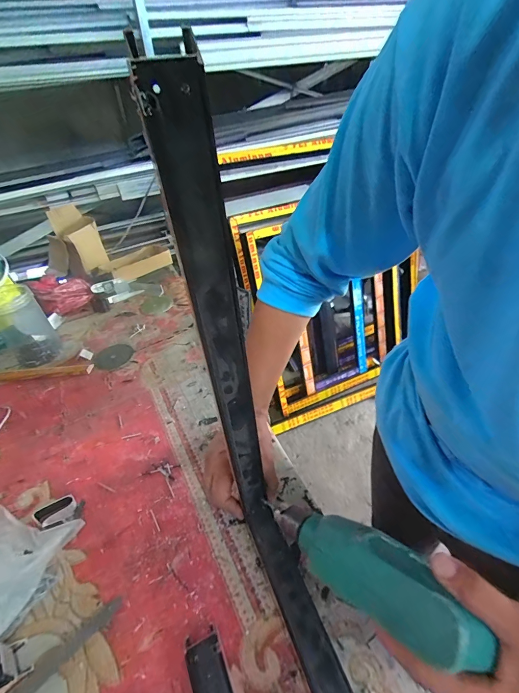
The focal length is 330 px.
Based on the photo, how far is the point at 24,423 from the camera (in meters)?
0.63

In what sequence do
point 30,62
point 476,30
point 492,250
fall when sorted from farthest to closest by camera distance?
point 30,62, point 492,250, point 476,30

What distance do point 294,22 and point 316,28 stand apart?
0.409 feet

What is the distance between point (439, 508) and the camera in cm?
40.7

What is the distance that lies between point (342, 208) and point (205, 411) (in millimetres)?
432

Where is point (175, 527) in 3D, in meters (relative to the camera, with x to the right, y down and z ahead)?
(-0.117, 0.253, 0.465)

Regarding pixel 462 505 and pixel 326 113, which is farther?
pixel 326 113

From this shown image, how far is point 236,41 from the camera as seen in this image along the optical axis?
1083 millimetres

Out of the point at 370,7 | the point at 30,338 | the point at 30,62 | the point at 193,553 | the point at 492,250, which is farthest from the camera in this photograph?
the point at 370,7

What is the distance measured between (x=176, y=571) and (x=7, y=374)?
593mm

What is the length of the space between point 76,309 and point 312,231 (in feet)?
2.64

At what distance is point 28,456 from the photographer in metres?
0.57

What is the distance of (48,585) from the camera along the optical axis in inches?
16.42

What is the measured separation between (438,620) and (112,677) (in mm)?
340

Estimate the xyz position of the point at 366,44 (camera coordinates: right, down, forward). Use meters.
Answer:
(0.466, -1.318, 1.455)

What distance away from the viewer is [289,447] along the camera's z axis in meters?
1.43

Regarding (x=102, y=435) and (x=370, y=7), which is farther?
(x=370, y=7)

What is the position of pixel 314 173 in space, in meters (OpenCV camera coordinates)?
(0.283, -0.891, 1.721)

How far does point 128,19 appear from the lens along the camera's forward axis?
97.3 centimetres

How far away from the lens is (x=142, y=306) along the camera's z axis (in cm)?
91.8

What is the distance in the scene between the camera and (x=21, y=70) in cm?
97.5

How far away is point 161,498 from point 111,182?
119.1 cm
